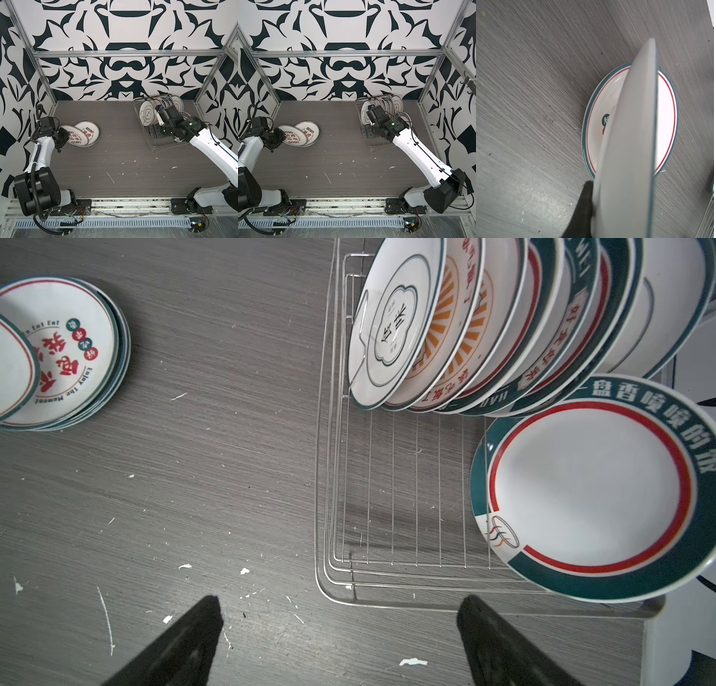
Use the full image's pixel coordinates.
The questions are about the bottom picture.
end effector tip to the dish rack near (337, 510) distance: 9 in.
